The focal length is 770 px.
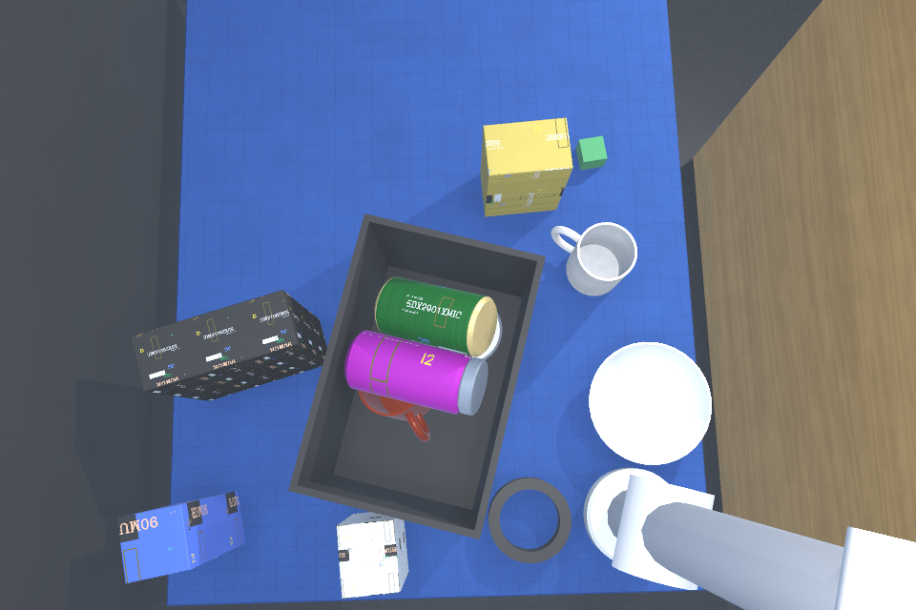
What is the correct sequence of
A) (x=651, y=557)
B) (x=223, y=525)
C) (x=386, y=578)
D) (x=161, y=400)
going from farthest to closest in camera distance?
(x=161, y=400) → (x=223, y=525) → (x=386, y=578) → (x=651, y=557)

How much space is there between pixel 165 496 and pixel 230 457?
145mm

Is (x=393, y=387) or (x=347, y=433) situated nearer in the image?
(x=393, y=387)

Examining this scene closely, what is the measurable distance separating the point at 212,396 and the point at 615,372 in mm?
520

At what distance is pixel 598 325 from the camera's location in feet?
3.383

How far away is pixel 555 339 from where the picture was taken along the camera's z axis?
3.374 ft

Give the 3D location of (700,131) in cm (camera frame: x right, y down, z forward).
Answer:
(62.1, -44.5, 197.5)

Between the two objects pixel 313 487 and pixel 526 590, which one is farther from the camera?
pixel 526 590

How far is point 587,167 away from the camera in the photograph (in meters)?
1.059

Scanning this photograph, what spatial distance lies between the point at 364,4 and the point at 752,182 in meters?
0.888

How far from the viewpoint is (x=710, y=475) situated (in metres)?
1.830

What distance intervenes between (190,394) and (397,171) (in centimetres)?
40.4

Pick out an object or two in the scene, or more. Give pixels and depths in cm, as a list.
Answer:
- box [179,536]: 79.3 cm
- jar [416,373]: 81.9 cm

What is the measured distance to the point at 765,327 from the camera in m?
1.528

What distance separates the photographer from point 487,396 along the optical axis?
101.4cm

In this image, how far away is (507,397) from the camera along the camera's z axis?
0.797 meters

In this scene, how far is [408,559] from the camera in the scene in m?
0.983

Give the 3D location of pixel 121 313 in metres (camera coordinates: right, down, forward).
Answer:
(-0.415, 0.010, 0.952)
